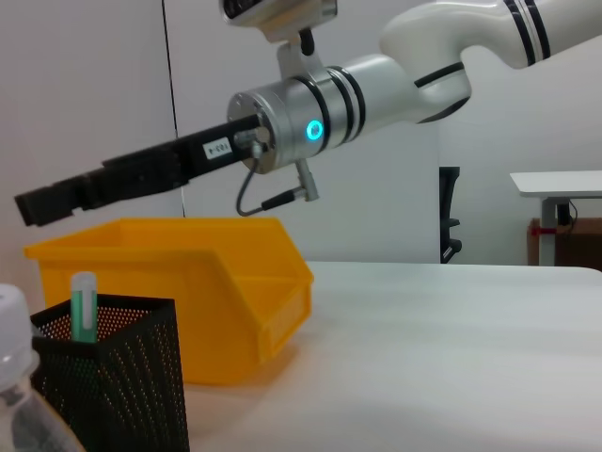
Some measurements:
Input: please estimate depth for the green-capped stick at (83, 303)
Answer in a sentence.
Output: It's roughly 34.6 cm from the lens.
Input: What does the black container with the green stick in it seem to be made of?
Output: It seems to be made of mesh, probably metal.
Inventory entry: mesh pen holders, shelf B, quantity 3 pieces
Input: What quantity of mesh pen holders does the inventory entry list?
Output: The entry lists 3 pieces.
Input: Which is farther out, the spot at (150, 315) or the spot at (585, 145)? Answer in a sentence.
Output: It's the spot at (585, 145).
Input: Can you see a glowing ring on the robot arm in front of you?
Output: Yes, there is a glowing ring on the arm.
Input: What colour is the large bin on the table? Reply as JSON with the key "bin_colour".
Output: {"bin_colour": "yellow"}
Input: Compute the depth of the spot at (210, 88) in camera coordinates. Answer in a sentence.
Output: The camera is 87.9 cm from the spot at (210, 88).
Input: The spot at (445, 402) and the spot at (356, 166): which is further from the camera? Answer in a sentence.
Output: My answer is the spot at (356, 166).
